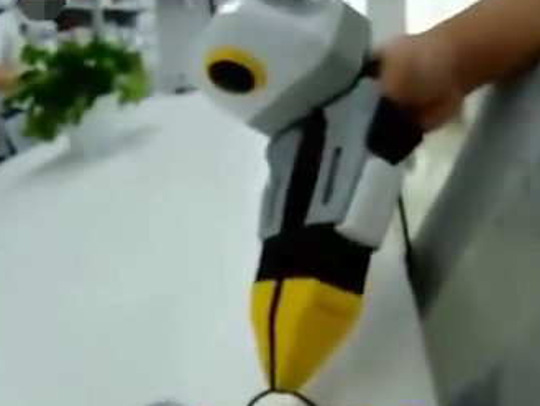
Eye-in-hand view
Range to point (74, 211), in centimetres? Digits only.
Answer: 43.5
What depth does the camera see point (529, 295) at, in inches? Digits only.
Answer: 5.8
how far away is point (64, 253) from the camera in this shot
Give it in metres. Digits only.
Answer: 0.329
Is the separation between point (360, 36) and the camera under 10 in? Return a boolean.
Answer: true
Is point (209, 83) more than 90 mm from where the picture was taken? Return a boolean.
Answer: true
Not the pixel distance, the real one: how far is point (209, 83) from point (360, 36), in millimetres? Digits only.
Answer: 73
